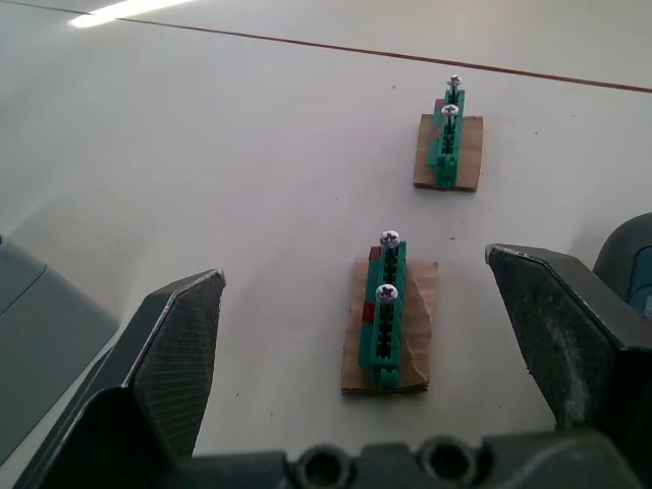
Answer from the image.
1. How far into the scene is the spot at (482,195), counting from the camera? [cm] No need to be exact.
15
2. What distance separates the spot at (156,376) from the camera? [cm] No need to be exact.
6
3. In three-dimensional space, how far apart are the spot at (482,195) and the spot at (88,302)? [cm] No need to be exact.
15
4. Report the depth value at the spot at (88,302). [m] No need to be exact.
0.13
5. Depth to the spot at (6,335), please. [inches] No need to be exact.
4
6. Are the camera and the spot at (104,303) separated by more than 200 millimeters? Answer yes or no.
no
